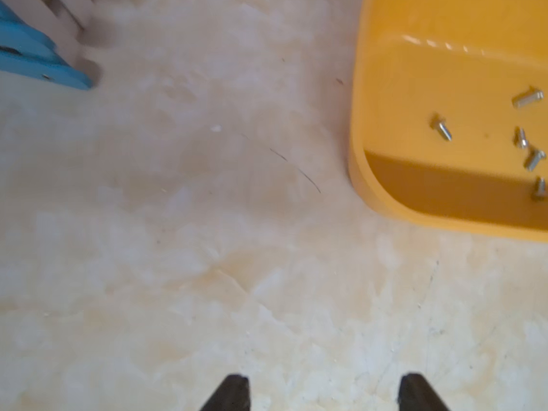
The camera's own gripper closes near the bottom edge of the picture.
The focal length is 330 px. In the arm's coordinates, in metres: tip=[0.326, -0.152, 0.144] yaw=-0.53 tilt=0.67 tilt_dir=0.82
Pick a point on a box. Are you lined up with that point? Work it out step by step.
Box: at (454, 225)
Going straight down, the gripper lands at: (287, 325)
Gap right in the picture ~ 0.086 m
Gap up in the picture ~ 0.056 m
Picture right, in the arm's axes = (cos(yaw), sin(yaw)) = (cos(-0.53), sin(-0.53)) = (0.863, -0.506)
Picture up, in the arm's axes = (-sin(yaw), cos(yaw)) = (0.506, 0.863)
Move = gap right * picture right + gap up * picture up = 0.086 * (0.863, -0.506) + 0.056 * (0.506, 0.863) = (0.103, 0.005) m
New position = tip + move = (0.326, -0.152) + (0.103, 0.005) = (0.429, -0.147) m
Distance to move = sqrt(0.103**2 + 0.005**2) = 0.103 m
Lined up (within 0.02 m)? 0.103 >= 0.02, so no
